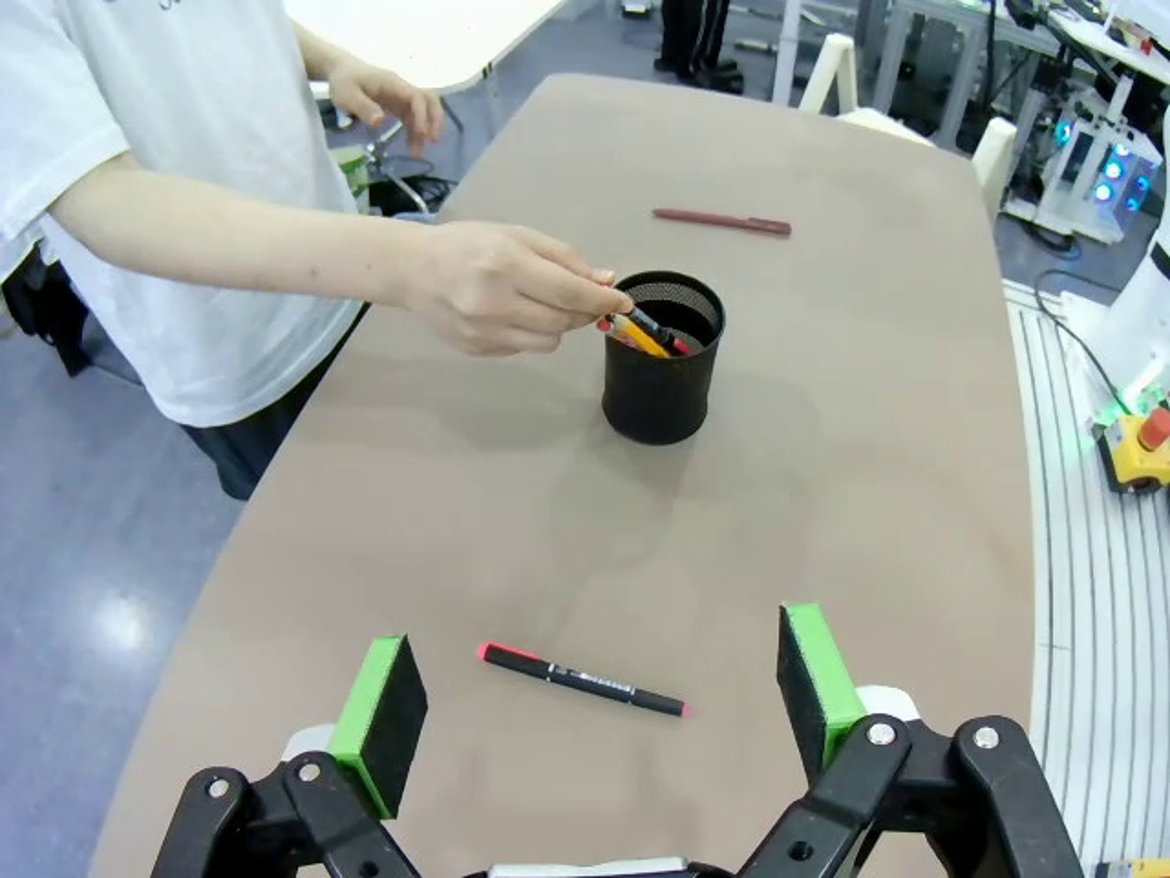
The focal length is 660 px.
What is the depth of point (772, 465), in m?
0.48
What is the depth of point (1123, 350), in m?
0.65
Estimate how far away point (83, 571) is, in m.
1.47
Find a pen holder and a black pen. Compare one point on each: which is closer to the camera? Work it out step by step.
Pen holder: at (655, 394), depth ~ 44.8 cm
Black pen: at (494, 653), depth ~ 40.4 cm
Compare the depths: 40.4 < 44.8
Answer: black pen
